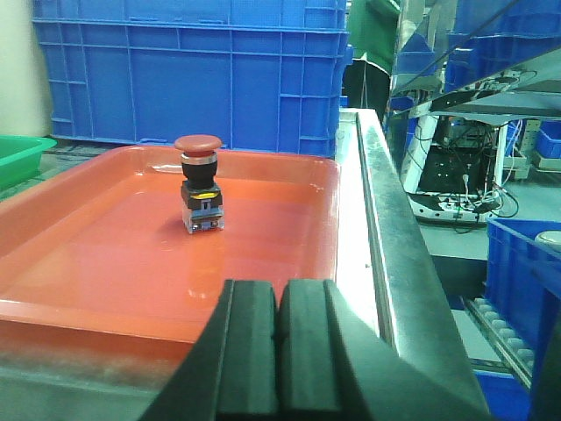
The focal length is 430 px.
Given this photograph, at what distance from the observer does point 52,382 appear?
0.665 feet

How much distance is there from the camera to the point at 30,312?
20.9 centimetres

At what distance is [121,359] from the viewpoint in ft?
0.659

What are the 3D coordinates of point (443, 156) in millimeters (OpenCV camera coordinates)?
(851, -213, 2277)

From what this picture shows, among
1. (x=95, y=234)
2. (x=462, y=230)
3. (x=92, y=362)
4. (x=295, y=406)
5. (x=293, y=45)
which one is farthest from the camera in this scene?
(x=462, y=230)

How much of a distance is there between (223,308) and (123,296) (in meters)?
0.205

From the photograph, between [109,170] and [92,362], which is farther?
[109,170]

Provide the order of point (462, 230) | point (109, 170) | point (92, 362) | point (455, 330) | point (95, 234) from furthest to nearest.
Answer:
1. point (462, 230)
2. point (109, 170)
3. point (95, 234)
4. point (455, 330)
5. point (92, 362)

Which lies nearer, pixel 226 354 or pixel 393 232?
pixel 226 354

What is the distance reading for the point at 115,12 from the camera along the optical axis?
1.844 ft

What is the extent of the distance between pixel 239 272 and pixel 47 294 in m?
0.123

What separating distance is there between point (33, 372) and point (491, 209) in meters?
2.368

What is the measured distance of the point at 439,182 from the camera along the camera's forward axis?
2.325 meters

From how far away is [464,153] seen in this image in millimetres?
2284

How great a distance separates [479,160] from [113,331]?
93.32 inches

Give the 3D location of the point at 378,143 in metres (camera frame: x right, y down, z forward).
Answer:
(0.138, -0.076, 0.609)

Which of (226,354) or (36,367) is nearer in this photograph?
(226,354)

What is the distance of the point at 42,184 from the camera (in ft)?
1.241

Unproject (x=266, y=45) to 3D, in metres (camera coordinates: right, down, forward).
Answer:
(-0.017, -0.190, 0.543)

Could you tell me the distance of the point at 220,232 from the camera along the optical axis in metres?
0.367

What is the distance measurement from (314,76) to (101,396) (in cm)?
44.0

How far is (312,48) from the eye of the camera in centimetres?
53.4

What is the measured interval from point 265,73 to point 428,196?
1963 mm
